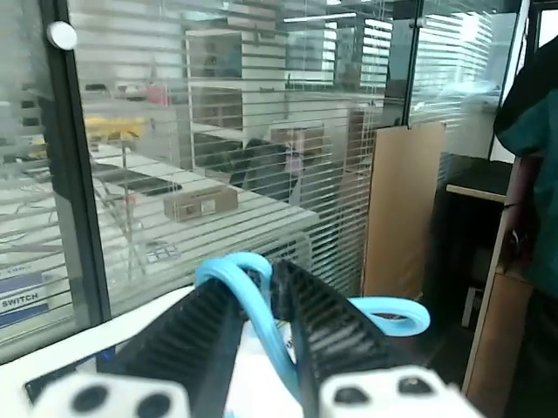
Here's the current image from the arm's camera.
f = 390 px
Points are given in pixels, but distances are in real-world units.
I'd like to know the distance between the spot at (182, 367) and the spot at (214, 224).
71.1 centimetres

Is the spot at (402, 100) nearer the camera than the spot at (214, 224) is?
no

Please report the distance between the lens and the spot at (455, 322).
177.8 centimetres

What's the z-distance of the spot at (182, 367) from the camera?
9.0 centimetres

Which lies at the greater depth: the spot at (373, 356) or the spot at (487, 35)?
the spot at (487, 35)

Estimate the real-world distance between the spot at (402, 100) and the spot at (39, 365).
104.9 centimetres

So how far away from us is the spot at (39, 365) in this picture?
53.5 centimetres

